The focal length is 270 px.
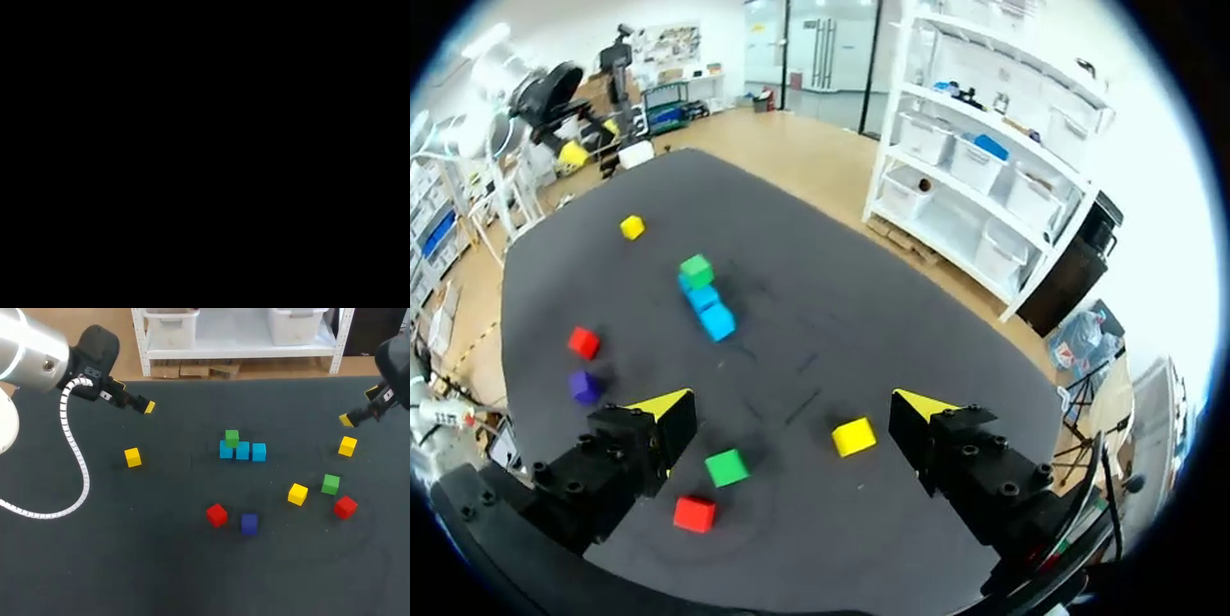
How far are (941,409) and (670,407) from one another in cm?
9.6

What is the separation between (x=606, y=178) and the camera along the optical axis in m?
2.161

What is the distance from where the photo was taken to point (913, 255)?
61.42 inches

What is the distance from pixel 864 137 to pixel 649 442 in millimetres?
3616

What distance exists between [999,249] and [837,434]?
142.8 cm

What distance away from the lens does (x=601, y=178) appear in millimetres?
2194

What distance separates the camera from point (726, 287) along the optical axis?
1.248ft

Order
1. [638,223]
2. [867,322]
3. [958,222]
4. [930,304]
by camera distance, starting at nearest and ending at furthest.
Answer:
[867,322]
[930,304]
[638,223]
[958,222]

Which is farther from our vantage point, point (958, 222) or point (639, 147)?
point (639, 147)

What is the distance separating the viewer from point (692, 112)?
3.283 metres

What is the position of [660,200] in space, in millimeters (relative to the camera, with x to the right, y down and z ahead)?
(-319, -220, 521)

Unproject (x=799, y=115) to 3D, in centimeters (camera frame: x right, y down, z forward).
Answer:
(-3.8, -274.0, 340.1)

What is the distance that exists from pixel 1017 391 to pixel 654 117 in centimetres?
451.2

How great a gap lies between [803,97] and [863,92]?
0.993 meters

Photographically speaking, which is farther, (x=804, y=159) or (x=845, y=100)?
(x=845, y=100)

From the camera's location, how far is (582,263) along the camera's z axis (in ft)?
1.280

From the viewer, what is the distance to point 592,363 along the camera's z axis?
0.924ft

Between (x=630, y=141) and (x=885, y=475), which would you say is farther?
(x=630, y=141)

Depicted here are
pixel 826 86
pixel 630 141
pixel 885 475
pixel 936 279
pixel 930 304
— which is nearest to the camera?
pixel 885 475

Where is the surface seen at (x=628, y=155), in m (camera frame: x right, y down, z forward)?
(-1.675, -1.376, 1.941)

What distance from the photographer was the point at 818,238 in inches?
18.21

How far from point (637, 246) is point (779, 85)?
4198 mm

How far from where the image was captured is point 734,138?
2644 millimetres
